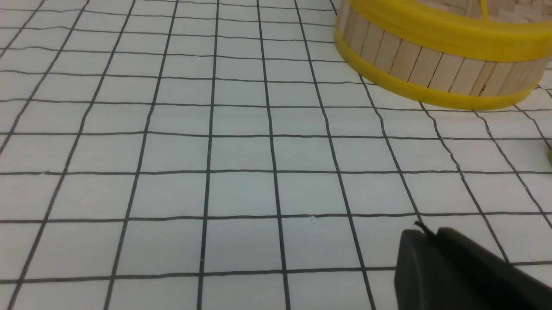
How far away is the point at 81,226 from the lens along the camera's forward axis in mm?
239

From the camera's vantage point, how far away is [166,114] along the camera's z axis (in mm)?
317

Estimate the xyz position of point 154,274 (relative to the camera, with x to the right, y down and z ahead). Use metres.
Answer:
(-0.070, 0.065, 0.222)

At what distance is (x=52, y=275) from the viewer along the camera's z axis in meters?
0.216

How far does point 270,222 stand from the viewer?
255mm

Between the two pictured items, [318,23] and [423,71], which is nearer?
[423,71]

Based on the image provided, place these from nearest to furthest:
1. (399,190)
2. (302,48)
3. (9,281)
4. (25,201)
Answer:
(9,281) < (25,201) < (399,190) < (302,48)

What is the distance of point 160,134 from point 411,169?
0.195 meters

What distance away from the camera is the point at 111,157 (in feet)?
0.917

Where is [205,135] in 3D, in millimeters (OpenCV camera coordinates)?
(-57, -19, 304)

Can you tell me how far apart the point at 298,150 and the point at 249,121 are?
49mm

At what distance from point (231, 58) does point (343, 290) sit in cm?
25.0

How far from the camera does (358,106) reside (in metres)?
0.351

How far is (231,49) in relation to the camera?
395 mm

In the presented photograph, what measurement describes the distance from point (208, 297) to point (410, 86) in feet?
0.850

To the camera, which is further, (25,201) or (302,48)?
(302,48)

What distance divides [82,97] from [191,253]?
177 millimetres

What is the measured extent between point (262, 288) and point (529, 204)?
8.28 inches

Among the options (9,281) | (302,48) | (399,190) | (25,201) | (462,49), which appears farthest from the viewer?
(302,48)

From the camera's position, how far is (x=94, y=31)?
1.288 ft

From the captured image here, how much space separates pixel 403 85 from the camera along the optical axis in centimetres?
36.2

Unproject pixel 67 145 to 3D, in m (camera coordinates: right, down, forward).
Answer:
(-0.152, -0.011, 0.283)
